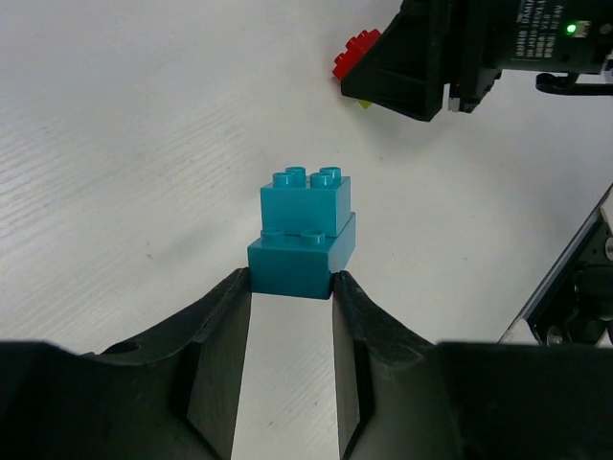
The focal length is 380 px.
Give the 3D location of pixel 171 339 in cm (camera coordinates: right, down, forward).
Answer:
(-2.8, 2.2, 8.0)

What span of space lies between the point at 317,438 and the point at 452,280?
180 millimetres

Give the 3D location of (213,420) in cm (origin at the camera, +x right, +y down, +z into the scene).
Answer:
(-2.1, 4.4, 8.8)

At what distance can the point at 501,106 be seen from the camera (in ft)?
1.27

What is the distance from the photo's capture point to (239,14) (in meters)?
0.26

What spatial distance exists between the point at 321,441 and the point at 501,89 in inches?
14.95

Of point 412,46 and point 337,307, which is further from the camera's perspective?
point 412,46

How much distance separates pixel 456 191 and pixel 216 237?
230 mm

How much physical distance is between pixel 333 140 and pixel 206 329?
227 mm

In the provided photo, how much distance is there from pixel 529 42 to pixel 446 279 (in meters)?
0.20

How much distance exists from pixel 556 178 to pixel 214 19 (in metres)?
0.41

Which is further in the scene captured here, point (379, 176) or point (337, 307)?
point (379, 176)

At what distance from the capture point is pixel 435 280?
0.33 meters

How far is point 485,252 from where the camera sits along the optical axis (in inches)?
14.36

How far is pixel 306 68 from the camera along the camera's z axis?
28.0 cm

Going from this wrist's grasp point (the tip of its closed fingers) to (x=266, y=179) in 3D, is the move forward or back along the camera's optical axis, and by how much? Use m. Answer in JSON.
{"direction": "forward", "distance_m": 0.111}

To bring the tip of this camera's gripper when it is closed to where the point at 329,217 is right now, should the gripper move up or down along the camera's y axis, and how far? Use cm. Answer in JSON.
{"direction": "up", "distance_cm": 2.4}

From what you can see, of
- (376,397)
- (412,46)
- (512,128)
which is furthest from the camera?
(512,128)

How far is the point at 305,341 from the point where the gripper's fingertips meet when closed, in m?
0.13

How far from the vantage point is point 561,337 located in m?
0.40

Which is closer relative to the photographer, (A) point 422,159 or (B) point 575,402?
(B) point 575,402

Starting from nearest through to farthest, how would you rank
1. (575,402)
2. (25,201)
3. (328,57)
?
(575,402)
(25,201)
(328,57)

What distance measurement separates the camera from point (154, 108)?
0.747 feet

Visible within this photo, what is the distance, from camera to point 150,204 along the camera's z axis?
0.22 metres

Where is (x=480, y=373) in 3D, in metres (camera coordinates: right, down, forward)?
(0.016, 0.012, 0.033)

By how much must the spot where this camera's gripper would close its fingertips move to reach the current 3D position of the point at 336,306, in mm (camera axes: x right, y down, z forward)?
(16, 5, -30)

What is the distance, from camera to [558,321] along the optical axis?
40.1 cm
